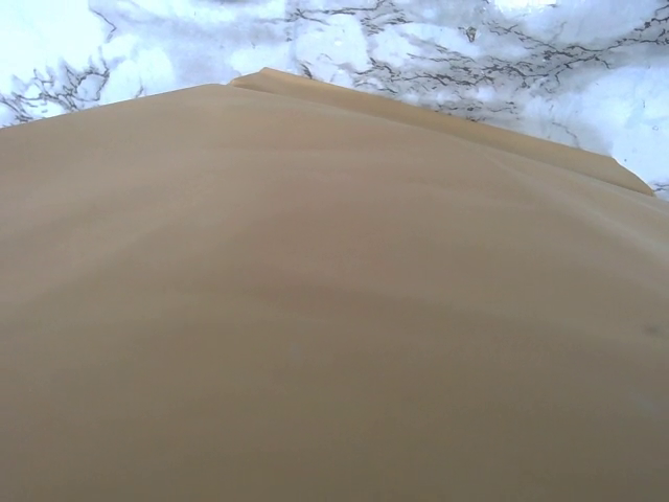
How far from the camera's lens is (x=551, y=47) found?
0.21m

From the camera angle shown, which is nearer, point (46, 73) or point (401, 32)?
point (401, 32)

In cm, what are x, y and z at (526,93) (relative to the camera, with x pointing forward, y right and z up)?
(22.3, 10.4, 8.8)

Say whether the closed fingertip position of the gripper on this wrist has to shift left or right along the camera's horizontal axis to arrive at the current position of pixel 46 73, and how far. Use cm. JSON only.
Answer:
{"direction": "left", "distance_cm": 18.5}

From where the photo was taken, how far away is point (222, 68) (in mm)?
246

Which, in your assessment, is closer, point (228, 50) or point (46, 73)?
point (228, 50)

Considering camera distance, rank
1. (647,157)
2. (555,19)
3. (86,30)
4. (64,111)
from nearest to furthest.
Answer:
1. (555,19)
2. (647,157)
3. (86,30)
4. (64,111)

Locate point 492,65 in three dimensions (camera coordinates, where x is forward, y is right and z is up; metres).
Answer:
(0.220, 0.084, 0.101)

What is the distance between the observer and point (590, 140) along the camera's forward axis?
0.23 meters

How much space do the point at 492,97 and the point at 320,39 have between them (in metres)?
0.10

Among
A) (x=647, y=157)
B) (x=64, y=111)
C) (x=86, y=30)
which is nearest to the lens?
(x=647, y=157)

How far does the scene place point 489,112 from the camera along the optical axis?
0.23 meters

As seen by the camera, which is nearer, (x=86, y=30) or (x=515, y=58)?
(x=515, y=58)

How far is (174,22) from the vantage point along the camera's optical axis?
0.24 m

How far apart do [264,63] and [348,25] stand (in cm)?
5.3

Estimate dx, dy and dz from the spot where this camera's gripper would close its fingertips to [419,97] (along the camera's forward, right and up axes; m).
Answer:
(0.085, 0.053, 0.109)

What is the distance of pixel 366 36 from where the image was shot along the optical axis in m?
0.22

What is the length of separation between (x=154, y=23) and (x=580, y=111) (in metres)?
0.25

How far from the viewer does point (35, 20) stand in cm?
25.1

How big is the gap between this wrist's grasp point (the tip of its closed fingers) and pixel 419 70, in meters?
0.15

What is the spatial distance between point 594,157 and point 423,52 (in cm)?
11.4

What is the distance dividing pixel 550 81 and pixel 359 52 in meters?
0.10

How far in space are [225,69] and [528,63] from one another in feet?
0.56

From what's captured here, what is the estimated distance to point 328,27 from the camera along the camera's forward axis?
22.5cm

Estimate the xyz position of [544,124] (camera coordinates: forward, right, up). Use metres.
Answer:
(0.229, 0.117, 0.072)

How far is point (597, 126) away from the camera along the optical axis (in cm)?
22.5
